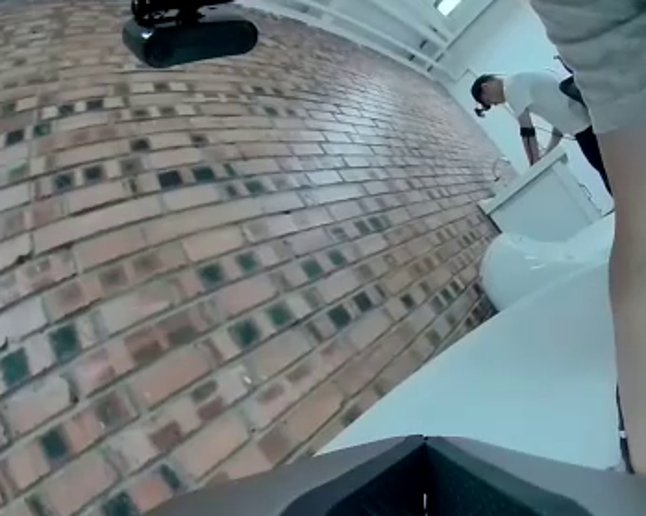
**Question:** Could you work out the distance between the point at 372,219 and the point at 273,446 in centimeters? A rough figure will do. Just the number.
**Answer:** 62

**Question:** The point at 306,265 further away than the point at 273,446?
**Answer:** Yep

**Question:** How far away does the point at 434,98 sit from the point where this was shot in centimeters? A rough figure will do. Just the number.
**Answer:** 208

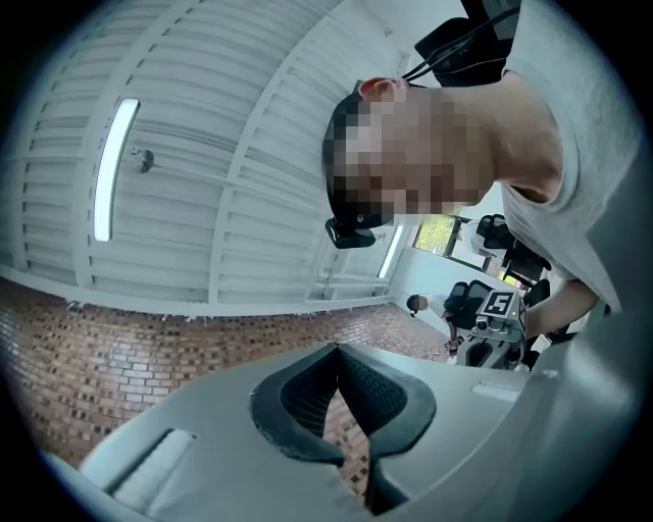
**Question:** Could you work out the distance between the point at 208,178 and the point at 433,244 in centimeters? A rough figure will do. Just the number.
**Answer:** 389

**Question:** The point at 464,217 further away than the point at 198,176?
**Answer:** Yep

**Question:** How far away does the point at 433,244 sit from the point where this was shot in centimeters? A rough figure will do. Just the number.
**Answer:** 295

